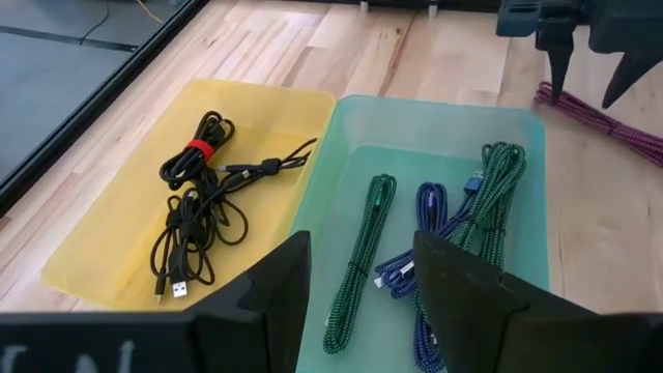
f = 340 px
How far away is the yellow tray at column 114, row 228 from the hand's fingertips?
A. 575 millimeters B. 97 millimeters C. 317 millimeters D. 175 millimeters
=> C.
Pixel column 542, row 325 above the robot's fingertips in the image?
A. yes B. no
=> B.
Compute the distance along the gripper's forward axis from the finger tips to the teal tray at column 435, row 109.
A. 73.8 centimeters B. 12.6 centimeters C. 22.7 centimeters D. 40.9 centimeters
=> C.
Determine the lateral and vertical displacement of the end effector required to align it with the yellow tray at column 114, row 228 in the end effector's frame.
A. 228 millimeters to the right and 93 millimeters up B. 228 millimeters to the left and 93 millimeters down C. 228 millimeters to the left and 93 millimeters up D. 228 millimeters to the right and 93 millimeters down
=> B.
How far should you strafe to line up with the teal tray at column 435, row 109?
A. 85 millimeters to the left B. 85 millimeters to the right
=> B.
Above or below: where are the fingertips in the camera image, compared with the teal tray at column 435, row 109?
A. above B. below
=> B.
